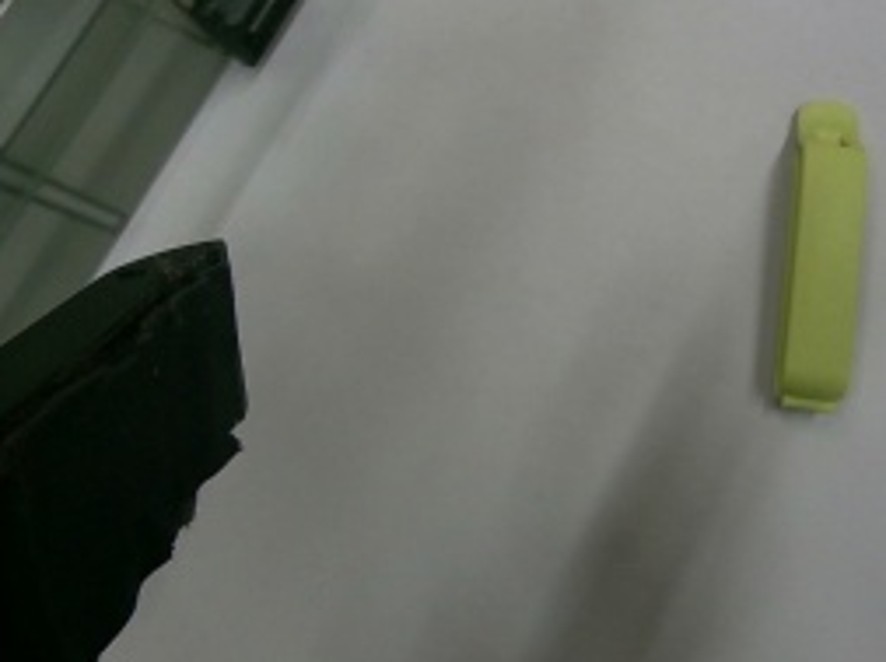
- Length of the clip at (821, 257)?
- 2.6 in
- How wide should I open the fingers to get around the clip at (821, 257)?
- 0.6 in
